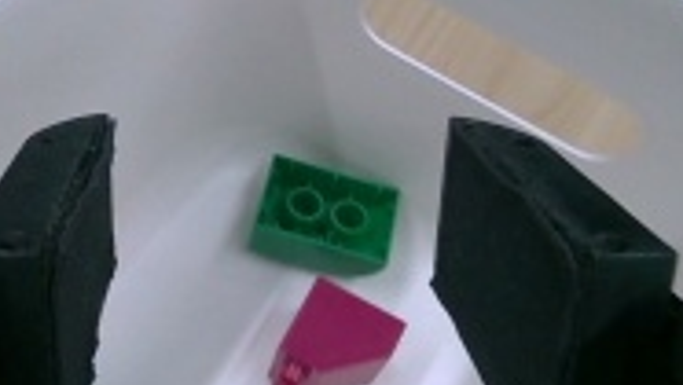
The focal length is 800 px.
Pixel (119, 163) or pixel (387, 170), farther from camera?
Pixel (387, 170)
Next: depth of pixel (589, 64) minus depth of pixel (27, 75).
3.6 cm
Report the depth value at pixel (251, 23).
24.2 cm
What distance separates pixel (493, 12) from the camera?
21.7 cm
What distance separates pixel (659, 203) from the camera?
23.5 cm
So how far is pixel (27, 75) from pixel (589, 64)?
14.0 cm
